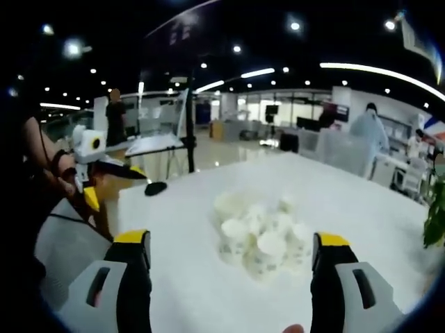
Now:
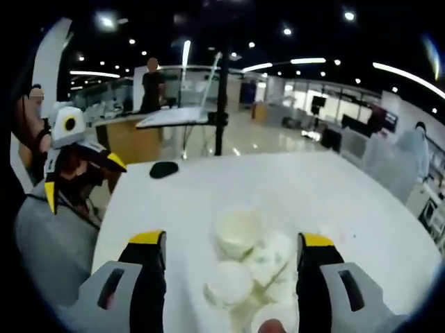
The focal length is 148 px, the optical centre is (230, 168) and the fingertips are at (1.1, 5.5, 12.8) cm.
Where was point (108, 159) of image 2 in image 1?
[132, 170]
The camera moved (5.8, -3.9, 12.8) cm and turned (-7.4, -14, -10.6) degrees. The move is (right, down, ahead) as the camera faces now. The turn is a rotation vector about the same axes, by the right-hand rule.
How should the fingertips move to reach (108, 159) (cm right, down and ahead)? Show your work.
In image 1: (132, 170)
Lens distortion: too large to triangulate
Depth ≈ 20.0 cm
Right of the camera ≈ -21.9 cm
Down from the camera ≈ -1.8 cm
From the fingertips = (right, down, depth) − fingertips = (-21.9, -1.8, 20.0) − (1.1, 5.5, 12.8) = (-23.0, -7.3, 7.2) cm
Is that point where the fingertips would close? no
